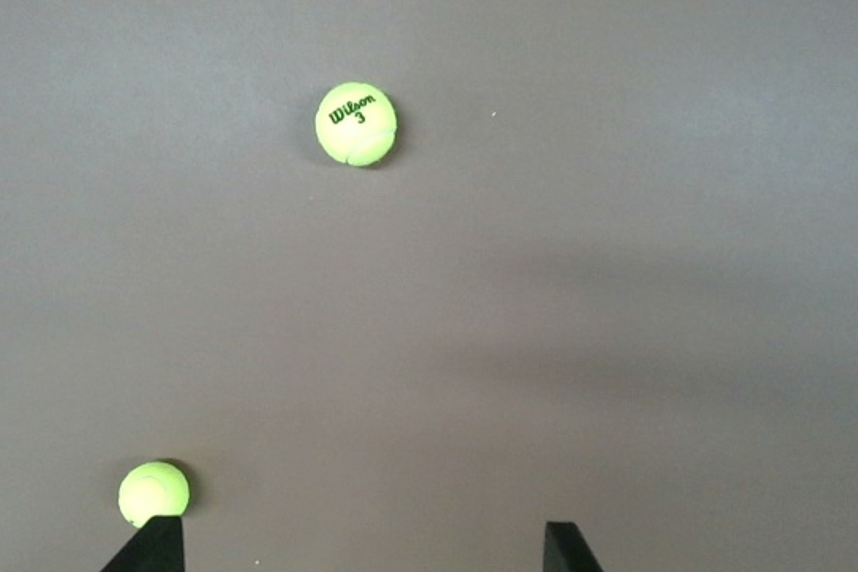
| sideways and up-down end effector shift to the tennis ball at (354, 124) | Left 3 centimetres, up 20 centimetres. |
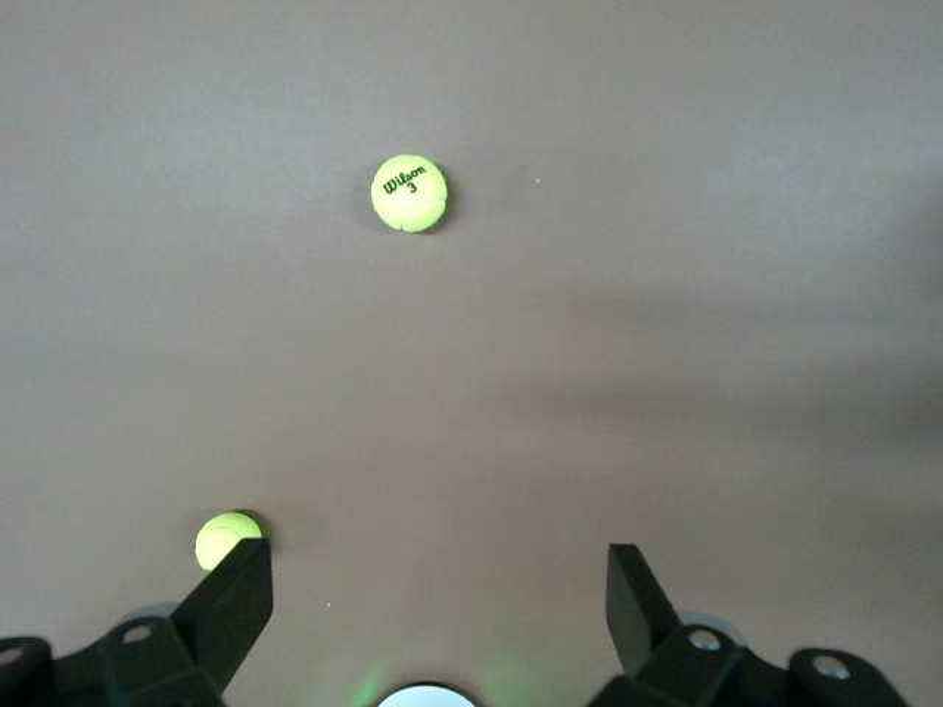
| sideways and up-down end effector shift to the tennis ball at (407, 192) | Left 5 centimetres, up 18 centimetres. |
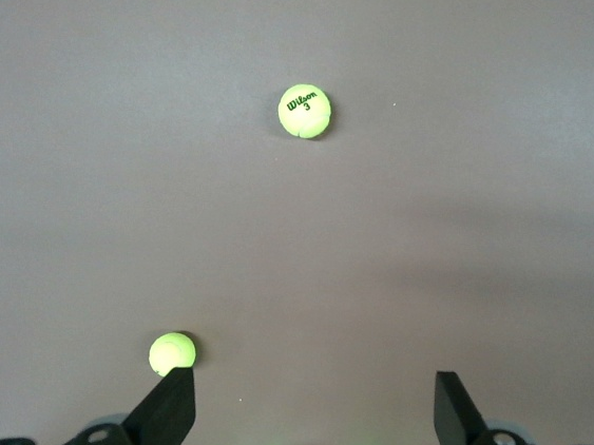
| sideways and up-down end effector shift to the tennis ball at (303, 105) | Left 4 centimetres, up 20 centimetres. |
